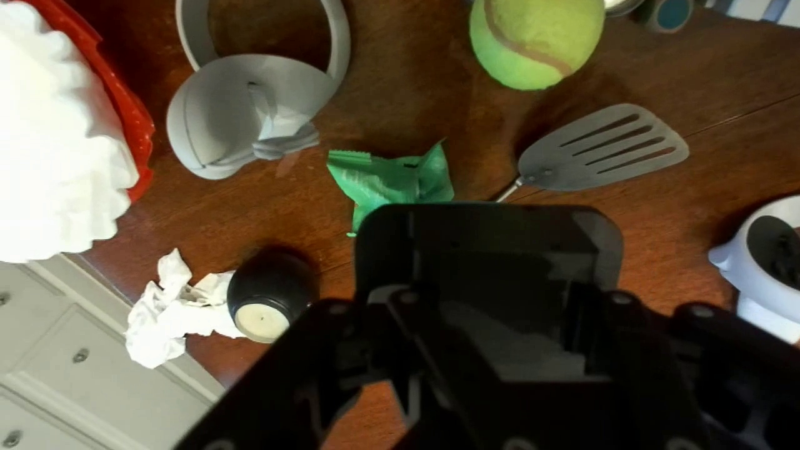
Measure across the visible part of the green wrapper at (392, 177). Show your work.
True size ~ 7.0 cm
Endpoints: (344, 193), (447, 161)
Size in the image = sqrt((447 - 344)**2 + (193 - 161)**2) = 108 px
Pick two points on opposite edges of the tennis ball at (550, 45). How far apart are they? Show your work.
True size ~ 5.8 cm
Endpoints: (471, 45), (596, 45)
Size in the image = 596 - 471 = 125 px
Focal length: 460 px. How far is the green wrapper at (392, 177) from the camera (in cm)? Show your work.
Distance from the camera = focal length * true size / size in the image = 460 * 7.0 / 108 = 29.8 cm
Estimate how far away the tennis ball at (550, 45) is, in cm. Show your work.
Distance from the camera = focal length * true size / size in the image = 460 * 5.8 / 125 = 21.3 cm
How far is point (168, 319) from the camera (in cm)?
38.2
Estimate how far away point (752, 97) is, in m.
0.276
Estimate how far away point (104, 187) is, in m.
0.257
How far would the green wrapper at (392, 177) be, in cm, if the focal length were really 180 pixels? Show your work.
Distance from the camera = focal length * true size / size in the image = 180 * 7.0 / 108 = 11.7 cm
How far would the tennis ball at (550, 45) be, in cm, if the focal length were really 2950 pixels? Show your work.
Distance from the camera = focal length * true size / size in the image = 2950 * 5.8 / 125 = 136.9 cm
